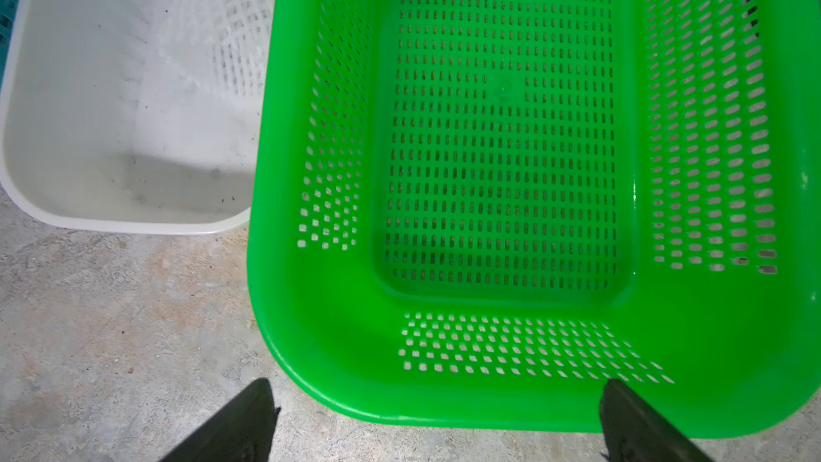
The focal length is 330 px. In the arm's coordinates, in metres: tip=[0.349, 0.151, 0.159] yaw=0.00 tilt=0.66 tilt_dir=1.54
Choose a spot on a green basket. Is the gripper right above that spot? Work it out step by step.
Green basket: pixel (547, 201)
Where the gripper would land: (431, 337)
Error right in the image ≈ 0.085 m
Error up in the image ≈ 0.081 m
Image right, in the arm's axes = (cos(yaw), sin(yaw)) = (cos(0.00), sin(0.00)) = (1.000, 0.000)
Image up, in the arm's axes = (-sin(yaw), cos(yaw)) = (0.000, 1.000)
Move = error right · image right + error up · image up = 0.085 · (1.000, 0.000) + 0.081 · (0.000, 1.000) = (0.085, 0.081) m
New position = tip + move = (0.349, 0.151) + (0.085, 0.081) = (0.434, 0.232) m
Length of the move = √(0.085² + 0.081²) = 0.117 m
Lined up (within 0.02 m)? 0.117 ≥ 0.02, so no
